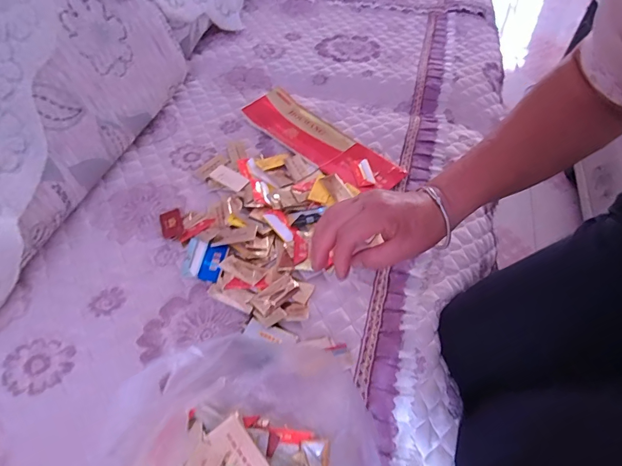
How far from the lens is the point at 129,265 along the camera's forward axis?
49.3 centimetres

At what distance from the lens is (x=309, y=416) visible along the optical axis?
0.379 m

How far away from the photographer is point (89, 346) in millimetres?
432

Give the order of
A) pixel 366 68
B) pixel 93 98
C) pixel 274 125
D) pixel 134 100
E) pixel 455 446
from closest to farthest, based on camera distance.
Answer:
pixel 455 446
pixel 93 98
pixel 134 100
pixel 274 125
pixel 366 68

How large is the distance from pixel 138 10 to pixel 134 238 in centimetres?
33.0

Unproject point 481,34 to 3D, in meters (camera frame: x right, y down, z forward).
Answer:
(0.375, -0.438, 0.872)

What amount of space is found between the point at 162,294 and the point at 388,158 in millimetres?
363

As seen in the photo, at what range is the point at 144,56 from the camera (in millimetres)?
597

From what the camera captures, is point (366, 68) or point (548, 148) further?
point (366, 68)

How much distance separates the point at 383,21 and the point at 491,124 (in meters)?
0.385

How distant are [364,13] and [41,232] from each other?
81.2 cm

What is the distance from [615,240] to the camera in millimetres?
405

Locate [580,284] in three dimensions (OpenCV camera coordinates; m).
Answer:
(0.277, 0.053, 0.400)

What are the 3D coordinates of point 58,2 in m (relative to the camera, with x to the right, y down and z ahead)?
(-0.282, -0.259, 0.477)

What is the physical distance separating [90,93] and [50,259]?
0.206m

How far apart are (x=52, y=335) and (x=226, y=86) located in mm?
490

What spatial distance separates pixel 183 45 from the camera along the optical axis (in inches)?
28.46

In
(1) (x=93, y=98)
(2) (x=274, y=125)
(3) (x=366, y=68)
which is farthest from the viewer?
(3) (x=366, y=68)

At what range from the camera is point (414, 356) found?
0.394 metres

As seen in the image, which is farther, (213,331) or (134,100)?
(134,100)

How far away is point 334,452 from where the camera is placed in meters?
0.355

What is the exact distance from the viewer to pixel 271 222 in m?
0.512

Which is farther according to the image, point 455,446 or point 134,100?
point 134,100
